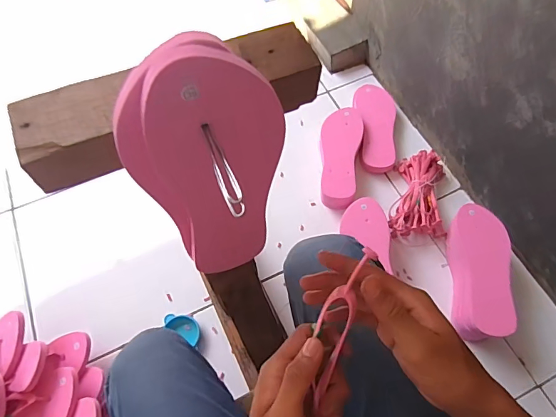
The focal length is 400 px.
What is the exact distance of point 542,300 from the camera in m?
0.734

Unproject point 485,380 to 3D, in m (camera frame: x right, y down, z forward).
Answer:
(0.157, 0.129, 0.289)

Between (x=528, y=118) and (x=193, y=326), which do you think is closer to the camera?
(x=528, y=118)

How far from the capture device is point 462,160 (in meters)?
0.845

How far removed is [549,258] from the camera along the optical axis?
0.715 m

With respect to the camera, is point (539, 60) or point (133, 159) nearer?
point (133, 159)

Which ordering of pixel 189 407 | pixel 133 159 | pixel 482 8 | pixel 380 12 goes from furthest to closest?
pixel 380 12, pixel 482 8, pixel 189 407, pixel 133 159

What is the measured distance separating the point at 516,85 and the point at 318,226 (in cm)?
44.2

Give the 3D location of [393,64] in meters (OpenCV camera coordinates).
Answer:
(0.283, -0.348, 0.955)

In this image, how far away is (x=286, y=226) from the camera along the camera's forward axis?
85.8 cm

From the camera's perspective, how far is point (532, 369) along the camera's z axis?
26.95 inches

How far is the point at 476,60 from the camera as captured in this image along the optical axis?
716 millimetres

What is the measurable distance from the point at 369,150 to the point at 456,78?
228 millimetres

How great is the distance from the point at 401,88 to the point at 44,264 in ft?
2.884

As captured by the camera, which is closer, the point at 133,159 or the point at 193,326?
the point at 133,159

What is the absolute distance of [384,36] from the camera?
948 mm

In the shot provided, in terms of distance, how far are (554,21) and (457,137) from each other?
11.98 inches

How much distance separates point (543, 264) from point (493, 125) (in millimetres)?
281

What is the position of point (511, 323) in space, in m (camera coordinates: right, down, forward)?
(0.383, 0.188, 0.630)

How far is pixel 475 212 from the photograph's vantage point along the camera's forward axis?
0.741 metres

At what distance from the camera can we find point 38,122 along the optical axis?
0.273 meters

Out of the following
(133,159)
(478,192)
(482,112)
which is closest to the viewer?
(133,159)

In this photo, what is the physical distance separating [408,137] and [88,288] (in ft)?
2.554
